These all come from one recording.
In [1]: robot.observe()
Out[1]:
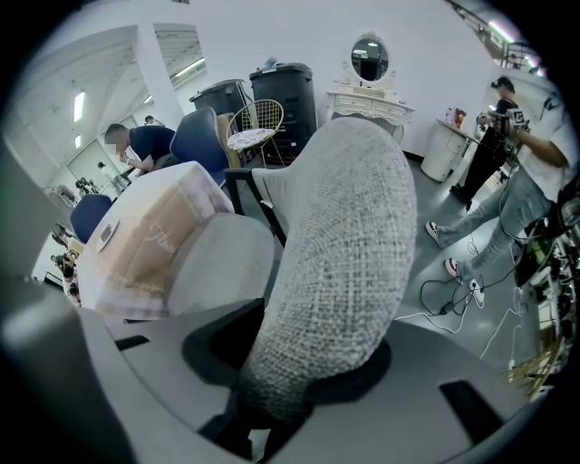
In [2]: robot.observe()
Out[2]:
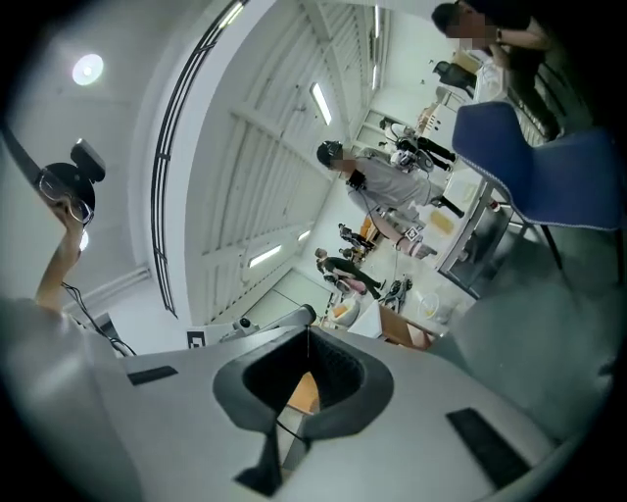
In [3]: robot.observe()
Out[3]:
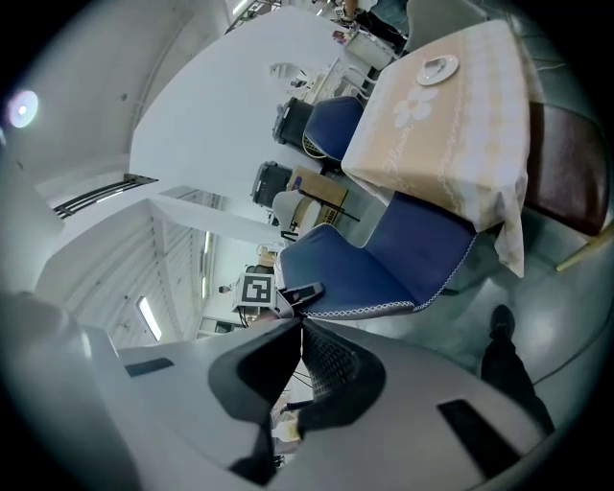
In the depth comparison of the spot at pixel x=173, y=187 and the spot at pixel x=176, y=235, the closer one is the spot at pixel x=173, y=187.
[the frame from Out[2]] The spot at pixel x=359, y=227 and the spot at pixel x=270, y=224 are one hundred thirty-three inches apart.
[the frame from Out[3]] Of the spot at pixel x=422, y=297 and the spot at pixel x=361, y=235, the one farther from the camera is the spot at pixel x=361, y=235.
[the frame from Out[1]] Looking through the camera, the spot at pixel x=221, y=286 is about fifteen inches away.
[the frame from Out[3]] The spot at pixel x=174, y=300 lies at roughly one hundred six inches from the camera.
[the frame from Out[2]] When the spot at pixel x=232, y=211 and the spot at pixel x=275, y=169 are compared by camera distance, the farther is the spot at pixel x=275, y=169.
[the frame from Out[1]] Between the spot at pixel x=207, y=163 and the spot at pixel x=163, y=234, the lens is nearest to the spot at pixel x=163, y=234.
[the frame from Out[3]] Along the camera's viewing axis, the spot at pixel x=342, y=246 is twenty inches out.
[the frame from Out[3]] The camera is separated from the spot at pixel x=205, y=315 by one hundred seventy-eight inches.
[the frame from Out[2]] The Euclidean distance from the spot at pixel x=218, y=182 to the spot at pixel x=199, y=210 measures twenty-one inches.
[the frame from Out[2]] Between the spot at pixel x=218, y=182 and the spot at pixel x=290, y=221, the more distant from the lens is the spot at pixel x=290, y=221.
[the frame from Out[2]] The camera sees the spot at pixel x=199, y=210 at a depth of forty-nine inches.
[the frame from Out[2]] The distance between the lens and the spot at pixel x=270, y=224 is one hundred thirty-one inches.
